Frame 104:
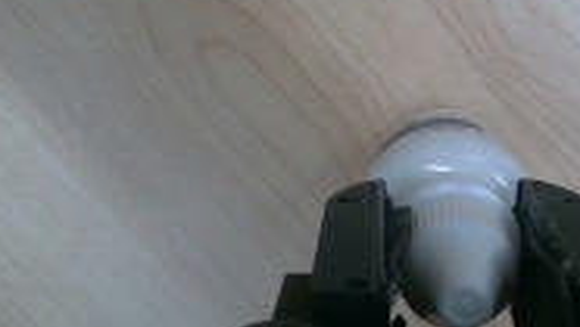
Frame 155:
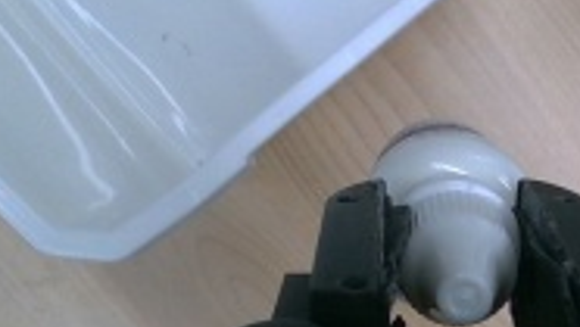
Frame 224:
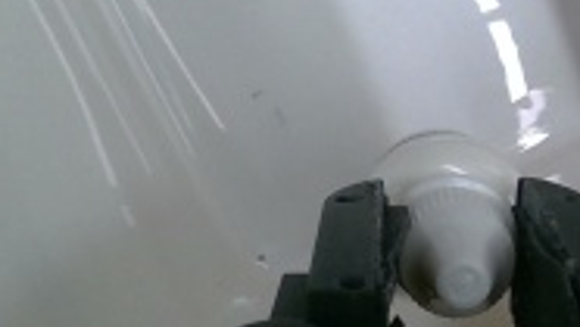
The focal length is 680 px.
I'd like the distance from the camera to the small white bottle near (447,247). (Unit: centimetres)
The depth is 9.2 cm.

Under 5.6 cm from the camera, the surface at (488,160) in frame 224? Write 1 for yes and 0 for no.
0

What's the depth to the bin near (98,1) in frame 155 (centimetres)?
29.5 cm, roughly.

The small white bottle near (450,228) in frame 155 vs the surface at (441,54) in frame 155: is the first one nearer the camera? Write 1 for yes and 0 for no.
1

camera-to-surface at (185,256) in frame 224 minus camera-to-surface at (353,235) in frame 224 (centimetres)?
About 14.3 cm further away.

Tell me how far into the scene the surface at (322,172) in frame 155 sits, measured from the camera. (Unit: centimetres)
I'd estimate 29.0 cm.

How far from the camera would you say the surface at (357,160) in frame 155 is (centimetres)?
Its depth is about 28.8 cm.

